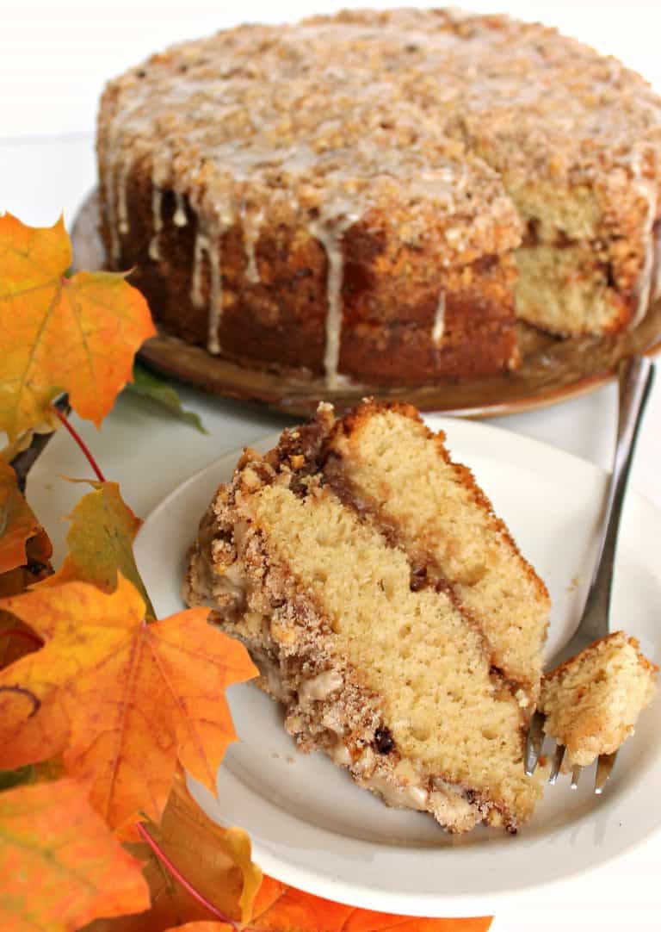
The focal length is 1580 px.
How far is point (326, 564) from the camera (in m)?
0.388
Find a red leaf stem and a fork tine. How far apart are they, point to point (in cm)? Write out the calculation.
Red leaf stem: at (79, 443), depth ≈ 38.1 cm
Fork tine: at (534, 742), depth ≈ 37.7 cm
Gap in the image plane ≈ 13.1 cm
Depth gap = 38.1 - 37.7 = 0.4 cm
Total distance = √(gap in the image plane² + depth gap²) = √(13.1² + 0.4²) = 13.1 cm
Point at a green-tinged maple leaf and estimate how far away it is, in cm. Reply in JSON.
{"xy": [101, 542], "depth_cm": 35.9}
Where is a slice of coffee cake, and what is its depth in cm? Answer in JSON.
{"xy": [382, 612], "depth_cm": 38.6}
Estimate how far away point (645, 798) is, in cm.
35.4
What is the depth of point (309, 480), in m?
0.401
